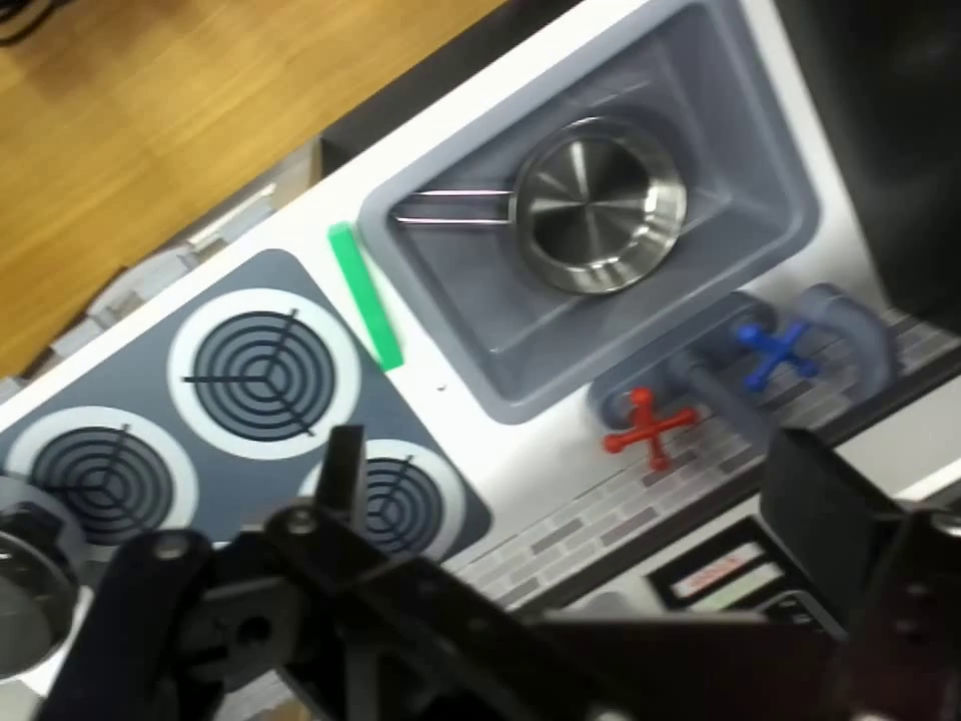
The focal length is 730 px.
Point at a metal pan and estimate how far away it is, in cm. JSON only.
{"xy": [594, 206], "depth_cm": 50.6}
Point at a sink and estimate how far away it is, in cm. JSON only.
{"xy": [482, 329], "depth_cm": 53.3}
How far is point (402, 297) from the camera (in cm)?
45.2
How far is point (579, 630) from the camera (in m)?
0.091
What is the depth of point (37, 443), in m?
0.455
